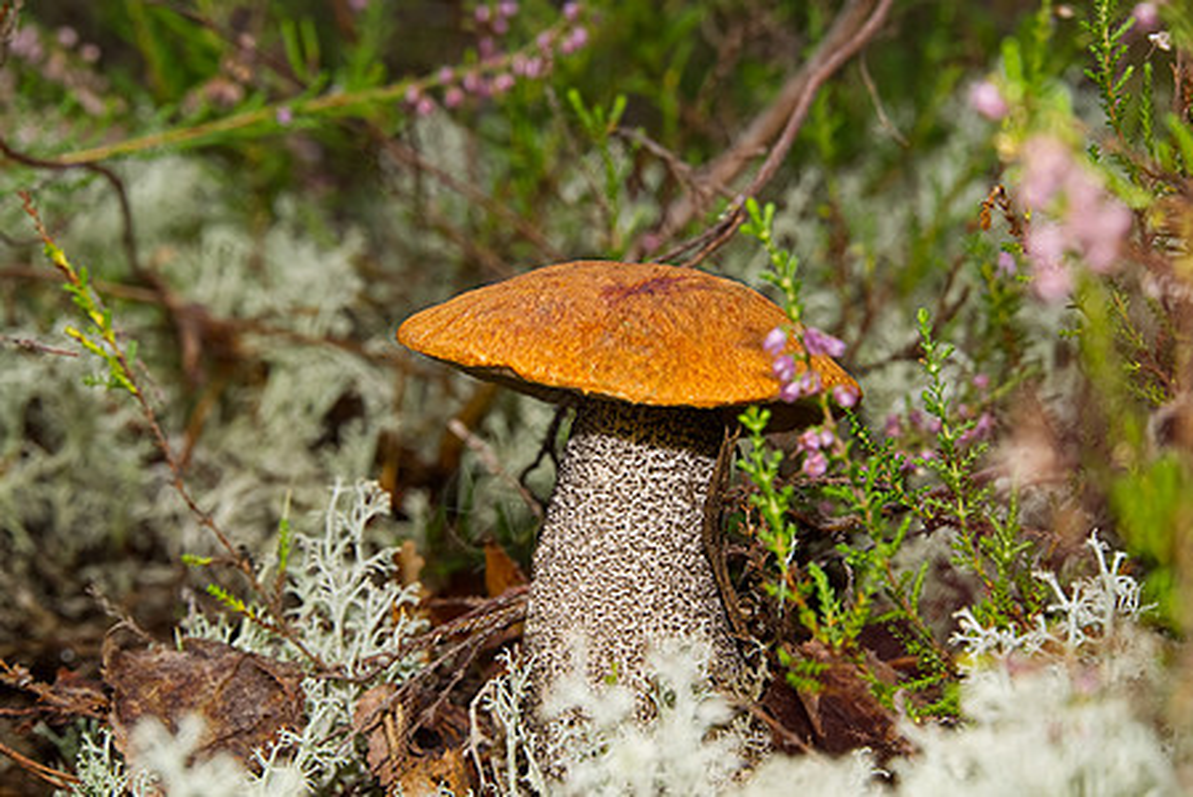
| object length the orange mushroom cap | 90 mm |
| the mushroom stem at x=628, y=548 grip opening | 37 mm |
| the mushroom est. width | 95 mm |
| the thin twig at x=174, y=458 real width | 2 mm |
